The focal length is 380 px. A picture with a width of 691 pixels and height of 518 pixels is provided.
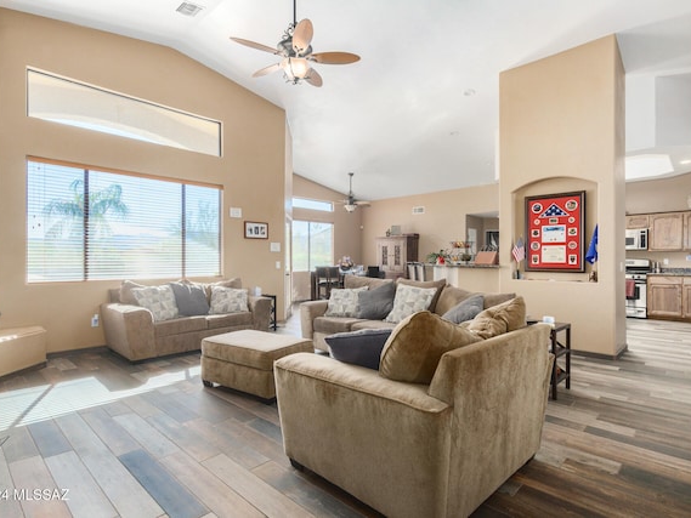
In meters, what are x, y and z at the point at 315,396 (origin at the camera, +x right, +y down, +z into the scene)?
(-0.15, 0.68, 1.91)

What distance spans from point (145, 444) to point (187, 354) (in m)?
2.38

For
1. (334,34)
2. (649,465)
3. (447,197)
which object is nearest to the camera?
(649,465)

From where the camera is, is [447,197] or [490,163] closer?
[490,163]

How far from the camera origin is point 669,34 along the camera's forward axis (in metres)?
4.17

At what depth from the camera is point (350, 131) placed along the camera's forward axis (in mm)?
7496

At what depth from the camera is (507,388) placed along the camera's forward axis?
6.01 ft

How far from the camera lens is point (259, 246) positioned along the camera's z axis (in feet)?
21.8

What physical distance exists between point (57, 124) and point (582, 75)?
20.8ft

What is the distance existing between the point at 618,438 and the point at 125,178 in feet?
19.7

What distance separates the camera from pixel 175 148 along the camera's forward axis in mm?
5648

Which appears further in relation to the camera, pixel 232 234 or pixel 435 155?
pixel 435 155

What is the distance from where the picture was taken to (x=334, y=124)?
23.8 ft

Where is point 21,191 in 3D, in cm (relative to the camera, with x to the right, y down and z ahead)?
(-369, -77, 444)

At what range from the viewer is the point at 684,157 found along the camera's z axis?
19.1 feet

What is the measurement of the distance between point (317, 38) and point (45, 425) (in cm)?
481

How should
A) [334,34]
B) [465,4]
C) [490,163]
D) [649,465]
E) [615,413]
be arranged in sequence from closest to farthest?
[649,465] < [615,413] < [465,4] < [334,34] < [490,163]

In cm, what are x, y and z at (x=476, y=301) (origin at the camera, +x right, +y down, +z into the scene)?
(122, 40, 354)

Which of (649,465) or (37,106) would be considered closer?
(649,465)

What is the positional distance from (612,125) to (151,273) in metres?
6.23

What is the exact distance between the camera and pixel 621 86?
4670 millimetres

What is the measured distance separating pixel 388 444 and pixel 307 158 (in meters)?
8.54

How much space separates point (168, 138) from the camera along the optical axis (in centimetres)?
569
